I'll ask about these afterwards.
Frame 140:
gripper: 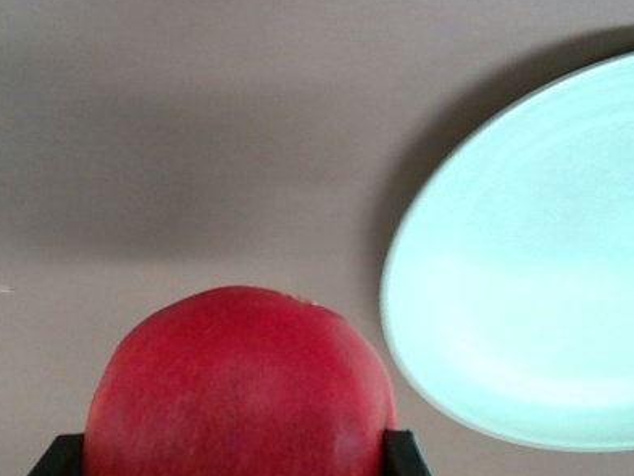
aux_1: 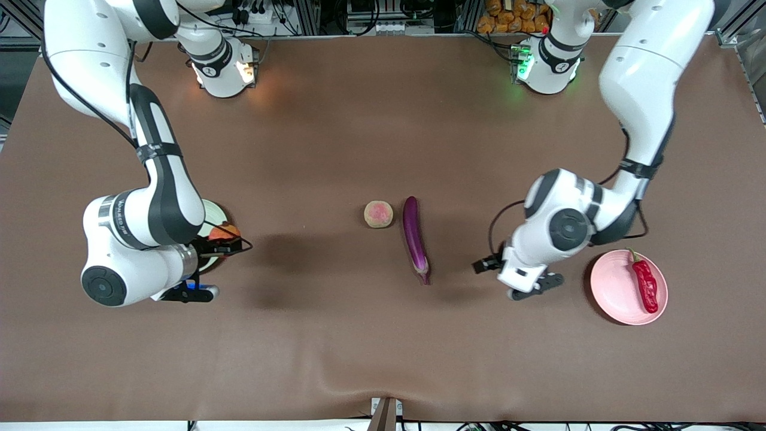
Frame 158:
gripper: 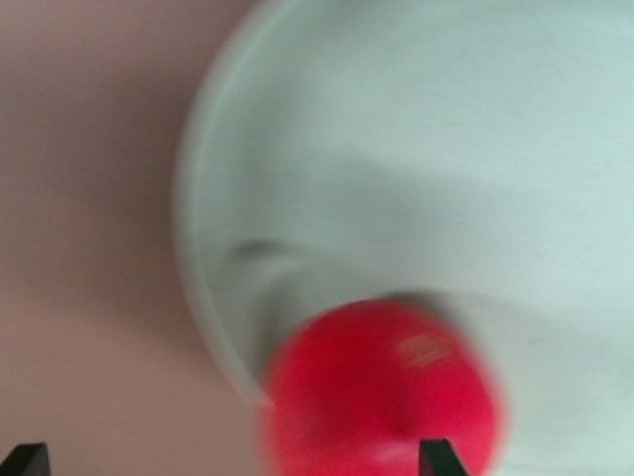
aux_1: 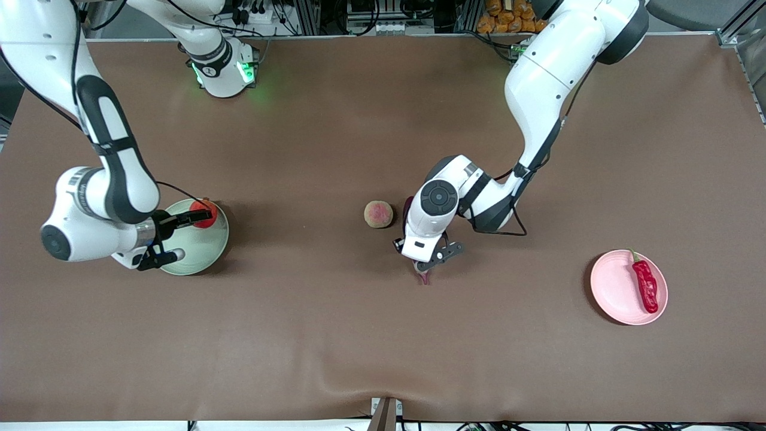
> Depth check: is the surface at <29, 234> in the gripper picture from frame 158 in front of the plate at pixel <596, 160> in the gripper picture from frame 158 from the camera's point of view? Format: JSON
{"result": false}
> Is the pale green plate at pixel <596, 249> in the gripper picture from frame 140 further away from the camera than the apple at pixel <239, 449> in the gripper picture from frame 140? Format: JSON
{"result": true}
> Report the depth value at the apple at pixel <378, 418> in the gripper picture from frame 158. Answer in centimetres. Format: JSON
{"result_cm": 18.3}
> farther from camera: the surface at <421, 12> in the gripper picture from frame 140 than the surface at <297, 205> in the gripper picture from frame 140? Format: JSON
{"result": false}
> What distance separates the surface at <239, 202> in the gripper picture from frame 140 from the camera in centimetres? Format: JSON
{"result_cm": 29.3}
